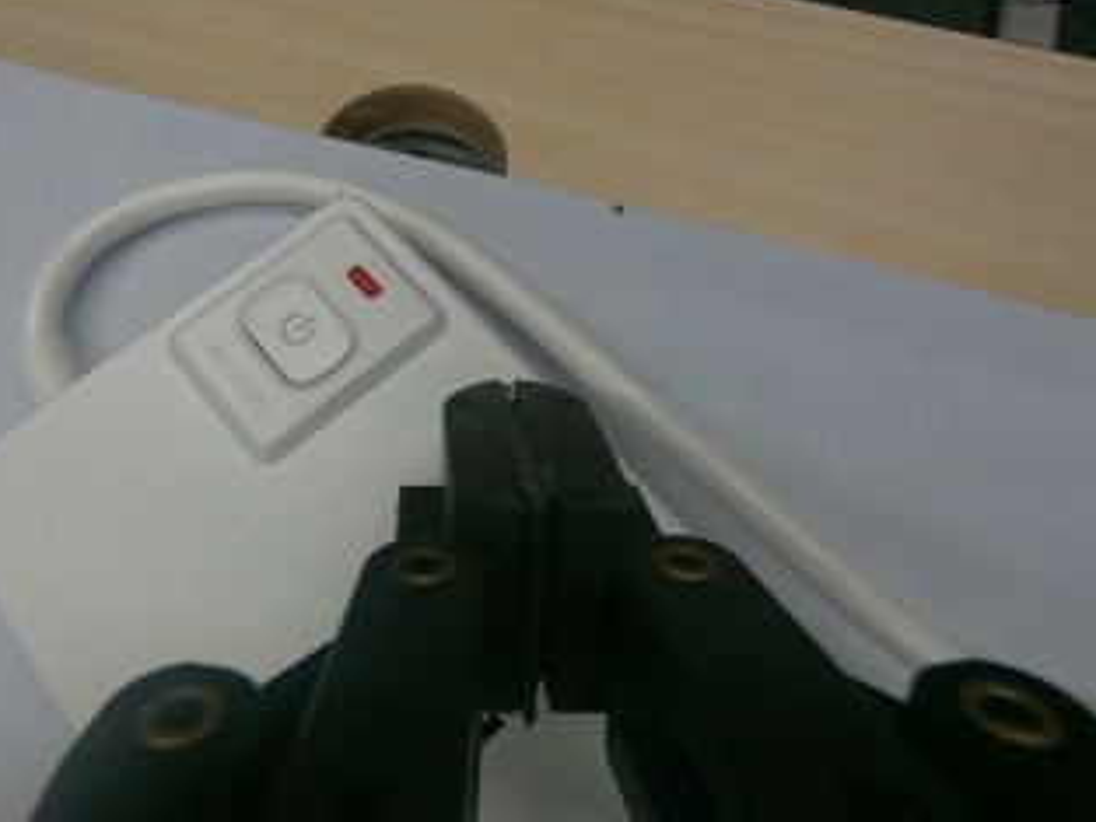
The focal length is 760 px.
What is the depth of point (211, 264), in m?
0.157
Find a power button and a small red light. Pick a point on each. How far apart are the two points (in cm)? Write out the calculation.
Power button: pixel (299, 334), depth ≈ 12.2 cm
Small red light: pixel (362, 278), depth ≈ 12.6 cm
Gap across the image ≈ 1.4 cm
Depth gap = 12.6 - 12.2 = 0.4 cm
Straight-line distance = √(gap across the image² + depth gap²) = √(1.4² + 0.4²) = 1.5 cm
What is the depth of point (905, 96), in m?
0.200
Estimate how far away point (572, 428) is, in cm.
9.0
